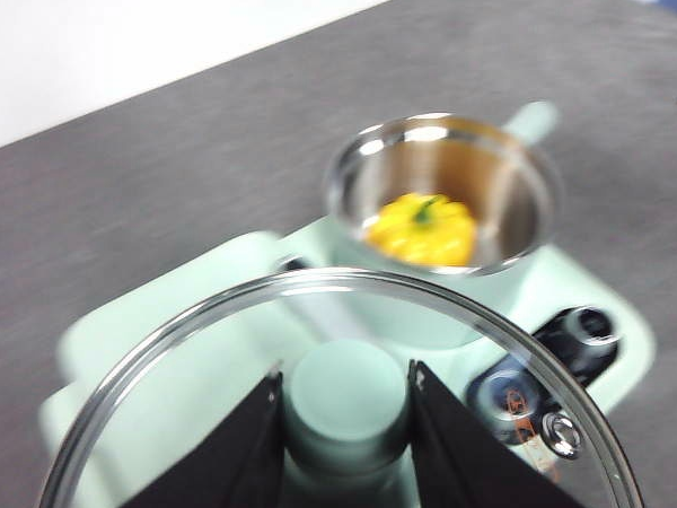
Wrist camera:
- How long would a straight line from pixel <183, 350> to the round mint-green small steamer at <441, 193> be?
- 29.2 centimetres
- Distance of pixel <236, 45> from the lens?
- 72.5 centimetres
- What is the depth value of the round mint-green small steamer at <441, 193>?
- 41.5 centimetres
- How far back from the lens is pixel <557, 401>?
- 15.8 centimetres
- I want to know how far pixel <225, 159> is from pixel <557, 401>.
- 50.1 centimetres
- Where along the depth axis is pixel <46, 286>, counting from the camera?
- 48.0 centimetres
